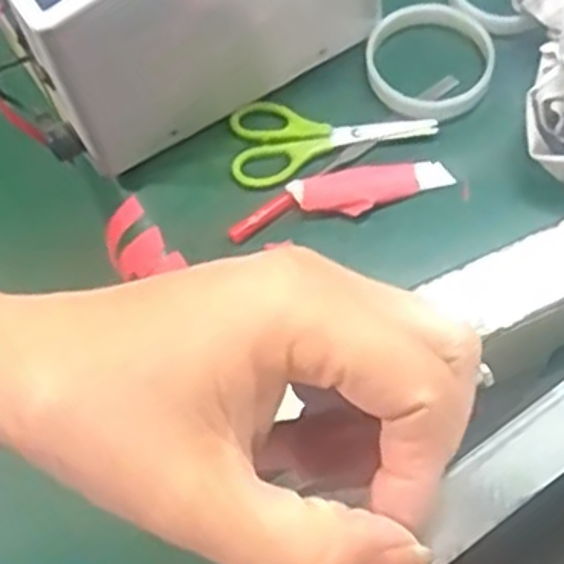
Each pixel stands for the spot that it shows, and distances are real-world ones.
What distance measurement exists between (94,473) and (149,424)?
14 mm

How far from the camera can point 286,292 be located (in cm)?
18.8

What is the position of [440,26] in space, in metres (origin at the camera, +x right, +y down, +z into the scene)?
(0.107, -0.172, 0.623)

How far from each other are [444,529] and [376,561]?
2.6 cm

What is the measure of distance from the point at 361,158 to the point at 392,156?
2.0 centimetres

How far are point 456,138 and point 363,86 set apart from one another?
72 mm

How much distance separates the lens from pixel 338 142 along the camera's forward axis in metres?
0.598

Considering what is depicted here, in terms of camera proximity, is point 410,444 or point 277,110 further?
point 277,110

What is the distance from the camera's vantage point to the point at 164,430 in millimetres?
185

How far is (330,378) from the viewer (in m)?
0.186

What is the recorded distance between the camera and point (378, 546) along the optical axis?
0.188 metres

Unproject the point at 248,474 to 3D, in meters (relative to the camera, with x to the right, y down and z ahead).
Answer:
(-0.006, 0.038, 0.186)

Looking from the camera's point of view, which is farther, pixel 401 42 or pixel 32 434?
pixel 401 42

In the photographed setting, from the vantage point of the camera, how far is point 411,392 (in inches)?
7.31

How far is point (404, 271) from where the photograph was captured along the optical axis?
1.863 ft

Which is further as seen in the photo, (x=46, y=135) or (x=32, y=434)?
(x=46, y=135)

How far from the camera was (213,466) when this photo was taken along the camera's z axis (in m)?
0.184

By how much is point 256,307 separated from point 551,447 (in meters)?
0.080

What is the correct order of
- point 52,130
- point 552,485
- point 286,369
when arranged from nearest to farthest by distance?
1. point 286,369
2. point 552,485
3. point 52,130

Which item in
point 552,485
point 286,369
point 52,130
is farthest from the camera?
point 52,130

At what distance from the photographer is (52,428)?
0.626 feet

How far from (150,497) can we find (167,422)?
1.5 cm

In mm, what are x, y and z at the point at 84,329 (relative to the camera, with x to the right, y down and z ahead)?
(-40, 10, 200)
